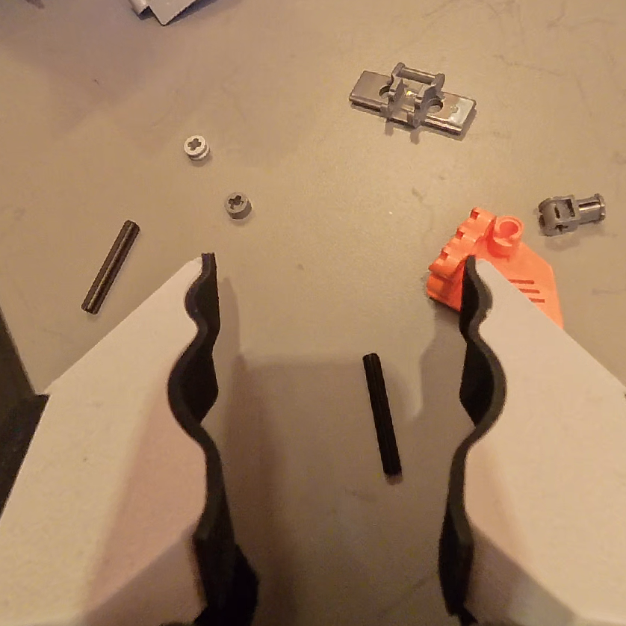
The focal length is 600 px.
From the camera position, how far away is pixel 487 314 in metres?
0.109

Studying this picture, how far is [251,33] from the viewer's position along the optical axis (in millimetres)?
213

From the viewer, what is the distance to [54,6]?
0.798 feet

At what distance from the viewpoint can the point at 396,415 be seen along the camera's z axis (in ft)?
0.509

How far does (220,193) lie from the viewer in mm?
193
